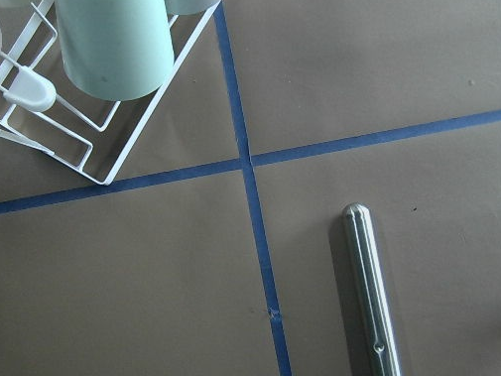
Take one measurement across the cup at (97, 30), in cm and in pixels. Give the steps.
True span ≈ 6.6 cm
Edge pixels: (60, 35), (168, 23)
Span in pixels = sqrt((168 - 60)^2 + (35 - 23)^2) = 109 px
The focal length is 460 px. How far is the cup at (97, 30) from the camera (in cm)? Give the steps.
Depth = focal length * true span / span in pixels = 460 * 6.6 / 109 = 27.9 cm
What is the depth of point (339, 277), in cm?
39.9
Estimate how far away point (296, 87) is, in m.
0.405
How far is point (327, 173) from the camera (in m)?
0.402
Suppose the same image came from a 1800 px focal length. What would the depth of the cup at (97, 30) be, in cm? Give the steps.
Depth = focal length * true span / span in pixels = 1800 * 6.6 / 109 = 109.0 cm
